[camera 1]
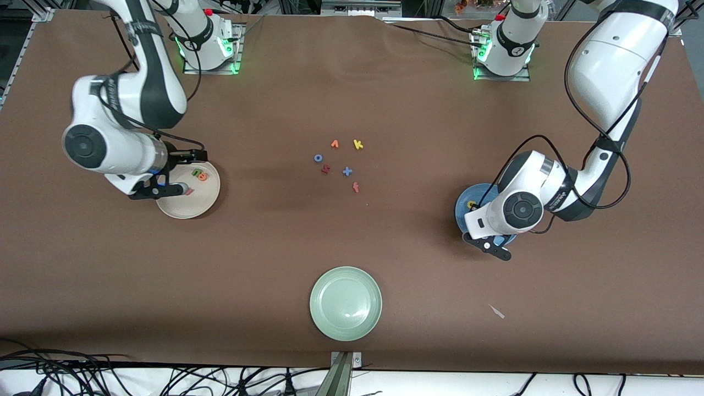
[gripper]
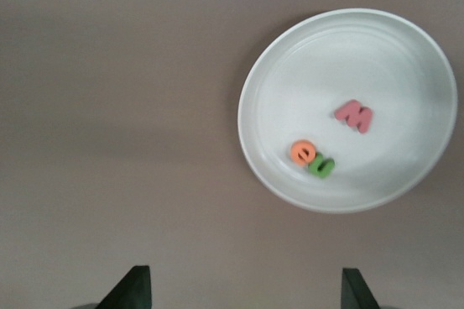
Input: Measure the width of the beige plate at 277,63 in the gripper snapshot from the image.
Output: 7.7 inches
